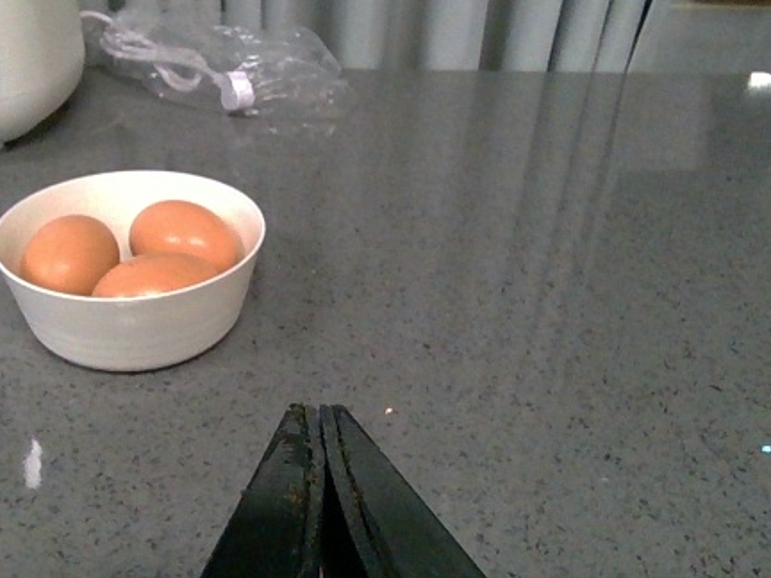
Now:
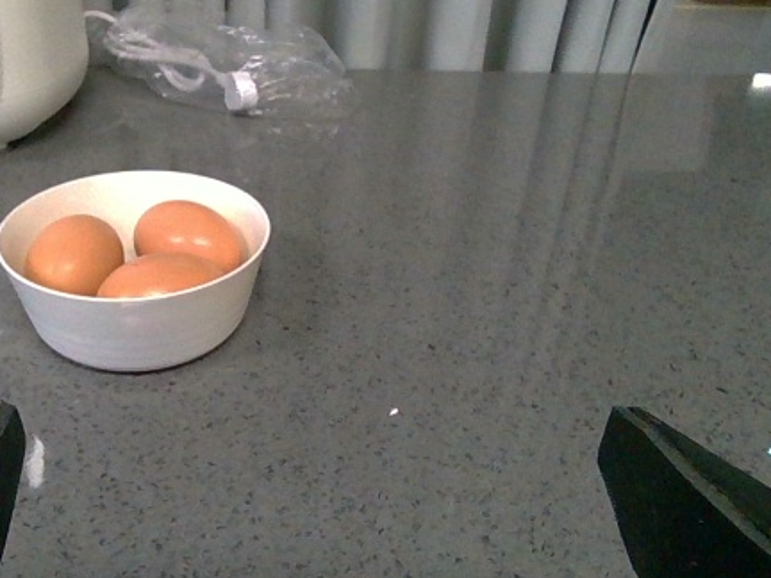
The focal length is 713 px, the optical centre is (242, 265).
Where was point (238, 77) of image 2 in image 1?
[234, 77]
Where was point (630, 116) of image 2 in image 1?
[626, 115]
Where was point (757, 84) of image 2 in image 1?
[753, 83]
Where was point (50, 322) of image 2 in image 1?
[46, 322]
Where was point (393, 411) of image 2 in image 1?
[388, 410]
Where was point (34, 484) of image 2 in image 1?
[30, 483]
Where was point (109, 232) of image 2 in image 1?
[105, 232]
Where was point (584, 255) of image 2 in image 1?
[579, 254]
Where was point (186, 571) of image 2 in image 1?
[181, 570]
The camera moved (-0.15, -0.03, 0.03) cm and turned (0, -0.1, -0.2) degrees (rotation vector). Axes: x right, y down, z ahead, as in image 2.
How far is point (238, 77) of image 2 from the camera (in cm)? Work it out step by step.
In image 1: (234, 77)
Lens distortion: small
With the camera's turn undone = (234, 77) rotated by (0, 0.1, 0.2) degrees = (236, 77)
Disparity in x = 236 − 238 = -2 px, too small to triangulate
Depth by eye ≈ 57.2 cm
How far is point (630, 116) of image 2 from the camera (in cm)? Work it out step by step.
In image 1: (626, 115)
Lens distortion: small
With the camera's turn undone = (626, 115) rotated by (0, 0.1, 0.2) degrees = (628, 116)
Disparity in x = 628 − 630 = -2 px, too small to triangulate
Depth by eye ≈ 58.7 cm
